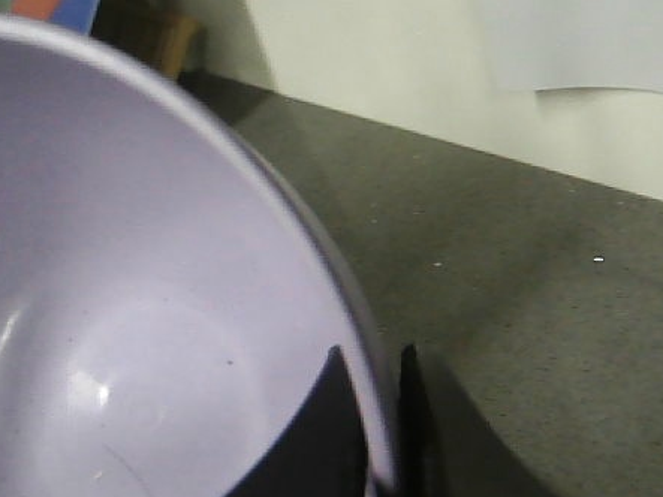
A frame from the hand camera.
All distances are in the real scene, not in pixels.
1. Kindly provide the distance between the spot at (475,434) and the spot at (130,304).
96 mm
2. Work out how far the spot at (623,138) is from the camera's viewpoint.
598 mm
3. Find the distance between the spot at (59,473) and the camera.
164 mm
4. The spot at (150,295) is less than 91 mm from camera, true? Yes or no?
no
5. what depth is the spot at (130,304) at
162 mm
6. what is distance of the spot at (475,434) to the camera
88 mm
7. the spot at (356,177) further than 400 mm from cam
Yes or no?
yes
